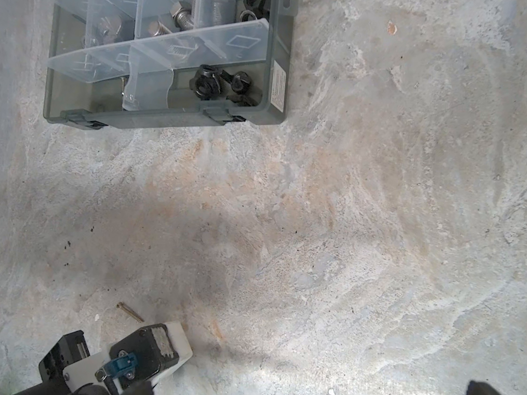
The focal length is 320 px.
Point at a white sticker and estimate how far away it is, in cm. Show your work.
Pixel: (277, 85)
Opposite edges: (276, 107), (280, 65)
Apparent size = sqrt((280 - 276)^2 + (107 - 65)^2) = 42 px
Physical size: about 3.5 cm
Distance = focal length * physical size / apparent size = 320 * 3.5 / 42 = 26.7 cm
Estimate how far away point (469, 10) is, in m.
0.254
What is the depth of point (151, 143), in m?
0.375
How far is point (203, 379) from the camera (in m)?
0.331
